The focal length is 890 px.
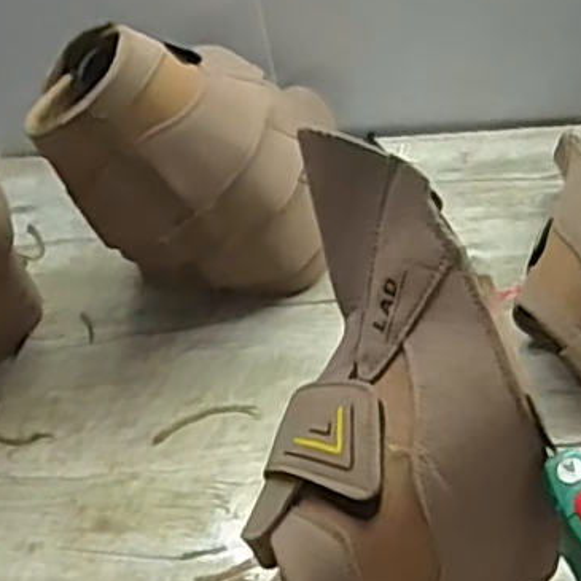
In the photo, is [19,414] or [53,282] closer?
[19,414]

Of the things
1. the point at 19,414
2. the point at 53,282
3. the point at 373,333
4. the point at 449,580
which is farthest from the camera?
the point at 53,282

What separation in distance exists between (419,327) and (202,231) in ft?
1.14

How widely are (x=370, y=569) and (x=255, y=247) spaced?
1.323ft

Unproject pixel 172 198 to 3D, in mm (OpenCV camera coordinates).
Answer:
(-81, -62, 652)

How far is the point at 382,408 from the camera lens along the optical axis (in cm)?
33.9

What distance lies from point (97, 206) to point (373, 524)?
1.347 ft

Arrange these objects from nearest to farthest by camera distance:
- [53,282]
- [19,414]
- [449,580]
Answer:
[449,580], [19,414], [53,282]

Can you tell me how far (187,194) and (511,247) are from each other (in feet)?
0.93

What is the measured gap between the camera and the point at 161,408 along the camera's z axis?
69.4 centimetres

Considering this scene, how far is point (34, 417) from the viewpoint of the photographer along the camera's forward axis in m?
0.71

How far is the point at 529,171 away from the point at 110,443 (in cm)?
45.3

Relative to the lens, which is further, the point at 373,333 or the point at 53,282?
the point at 53,282

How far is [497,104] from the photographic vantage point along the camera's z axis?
0.91 m

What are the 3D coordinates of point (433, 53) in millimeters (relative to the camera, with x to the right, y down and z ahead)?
(142, -229, 895)

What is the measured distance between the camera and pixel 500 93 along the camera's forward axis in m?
0.90

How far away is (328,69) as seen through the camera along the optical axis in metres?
0.90

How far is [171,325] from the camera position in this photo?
76.8 cm

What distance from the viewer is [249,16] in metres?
0.86

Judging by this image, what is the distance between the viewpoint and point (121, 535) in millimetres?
611

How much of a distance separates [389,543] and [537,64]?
2.251 feet

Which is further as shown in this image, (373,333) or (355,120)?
(355,120)

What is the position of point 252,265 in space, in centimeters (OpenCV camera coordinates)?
(-2.8, -1.8, 70.6)
